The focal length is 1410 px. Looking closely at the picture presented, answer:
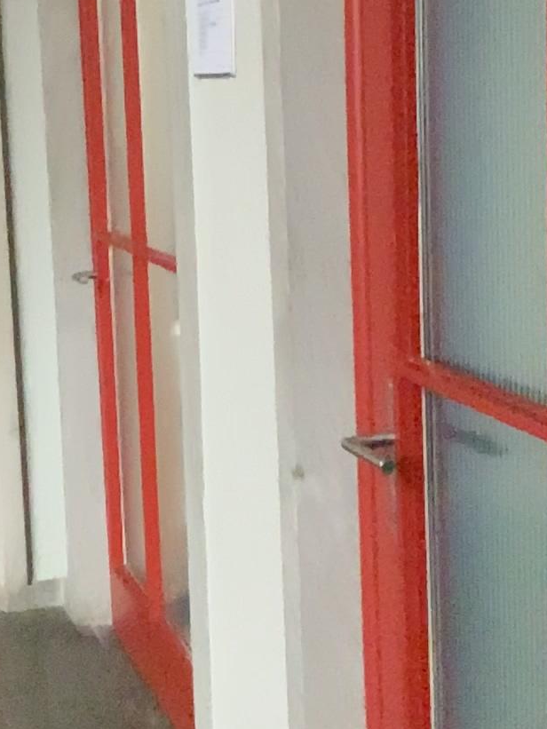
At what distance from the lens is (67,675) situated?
361cm

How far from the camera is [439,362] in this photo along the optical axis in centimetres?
212

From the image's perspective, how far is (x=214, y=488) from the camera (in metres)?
2.51

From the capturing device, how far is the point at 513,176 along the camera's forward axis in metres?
2.03

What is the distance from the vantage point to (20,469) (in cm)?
406

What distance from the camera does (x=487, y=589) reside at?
2.17 metres

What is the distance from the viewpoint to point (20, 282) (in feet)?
13.0

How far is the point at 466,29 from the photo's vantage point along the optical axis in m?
2.03

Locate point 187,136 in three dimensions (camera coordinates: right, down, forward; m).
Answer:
(-0.15, -0.41, 2.52)

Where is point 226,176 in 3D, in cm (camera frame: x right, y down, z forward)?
(-8, -31, 231)

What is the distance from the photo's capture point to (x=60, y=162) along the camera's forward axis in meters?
3.73

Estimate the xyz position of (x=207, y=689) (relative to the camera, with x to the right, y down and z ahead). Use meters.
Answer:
(-0.13, 0.60, 2.69)
